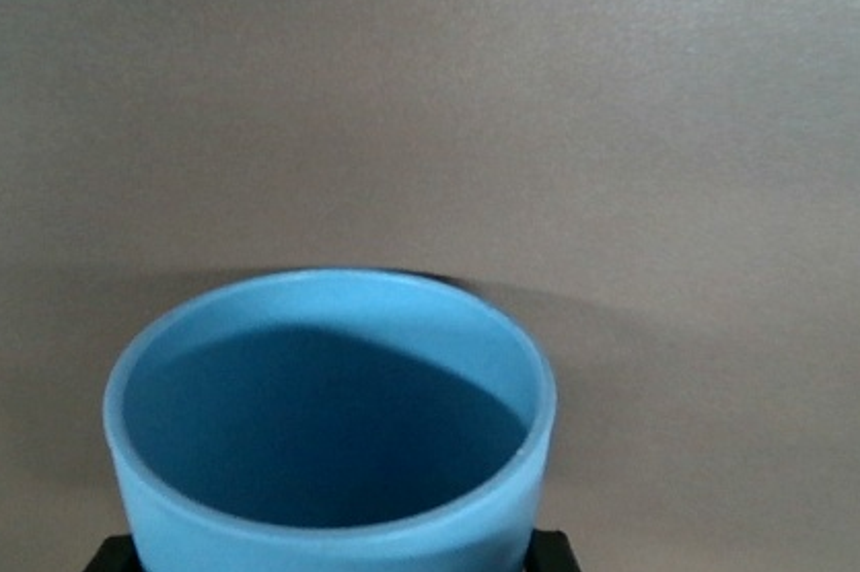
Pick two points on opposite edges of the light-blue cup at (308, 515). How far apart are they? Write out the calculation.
Physical size ≈ 6.6 cm
Endpoints: (128, 515), (533, 515)
Apparent size = 533 - 128 = 405 px
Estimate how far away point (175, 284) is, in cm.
17.2
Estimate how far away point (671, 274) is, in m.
0.166
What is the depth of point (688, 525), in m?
0.193
